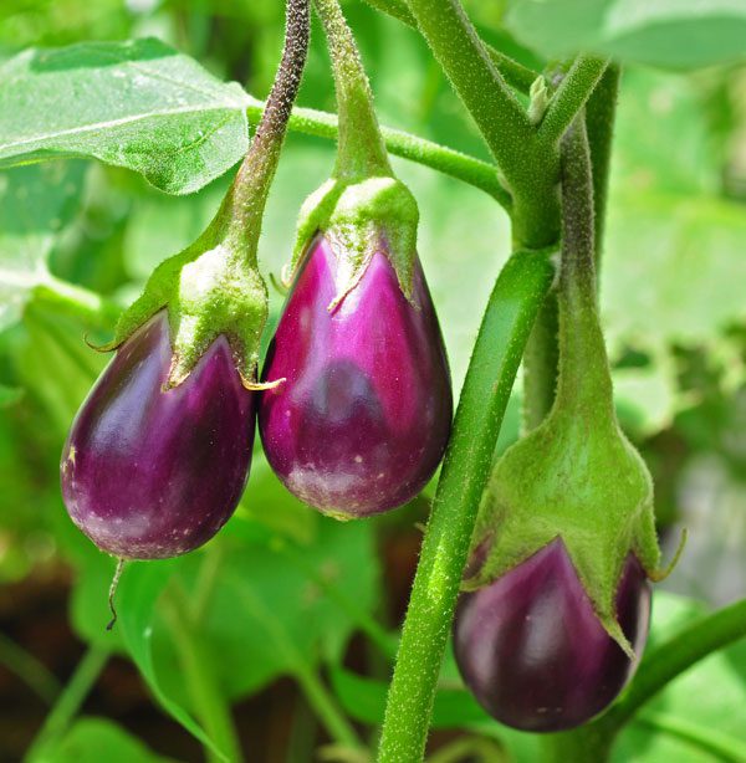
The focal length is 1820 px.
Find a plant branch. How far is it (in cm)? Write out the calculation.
Pixel: (403, 150)
Edge pixels: (251, 103), (507, 193)
Size in the image = sqrt((507 - 251)^2 + (193 - 103)^2) = 271 px
Real size ≈ 8.4 cm
Distance from the camera = focal length * real size / size in the image = 1820 * 8.4 / 271 = 56.4 cm
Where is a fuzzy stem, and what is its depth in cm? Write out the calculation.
Pixel: (580, 292)
Edge pixels: (577, 118), (584, 414)
Size in the image = sqrt((584 - 577)^2 + (414 - 118)^2) = 296 px
Real size ≈ 8.9 cm
Distance from the camera = focal length * real size / size in the image = 1820 * 8.9 / 296 = 54.7 cm
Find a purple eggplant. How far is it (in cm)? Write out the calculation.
Pixel: (356, 388)
Edge pixels: (328, 244), (356, 515)
Size in the image = sqrt((356 - 328)^2 + (515 - 244)^2) = 272 px
Real size ≈ 7.4 cm
Distance from the camera = focal length * real size / size in the image = 1820 * 7.4 / 272 = 49.5 cm
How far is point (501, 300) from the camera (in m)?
0.528
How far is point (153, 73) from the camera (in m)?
0.565
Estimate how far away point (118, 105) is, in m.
0.549
